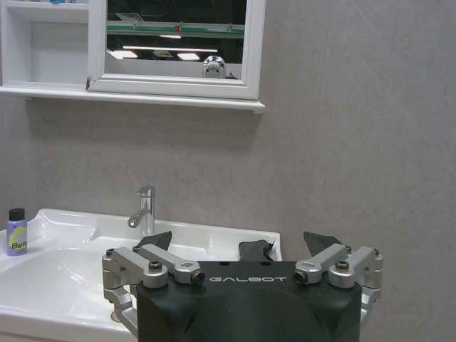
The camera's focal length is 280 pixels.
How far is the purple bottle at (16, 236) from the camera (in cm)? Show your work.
Real size ≈ 12.4 cm
Opposite edges: (15, 208), (17, 255)
Apparent size = √((17 − 15)² + (255 − 208)²) = 47 px
Depth = focal length × real size ÷ apparent size = 280 × 12.4 ÷ 47 = 73.9 cm
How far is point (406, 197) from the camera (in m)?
0.810
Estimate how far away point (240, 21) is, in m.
0.737
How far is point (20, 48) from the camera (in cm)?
84.5
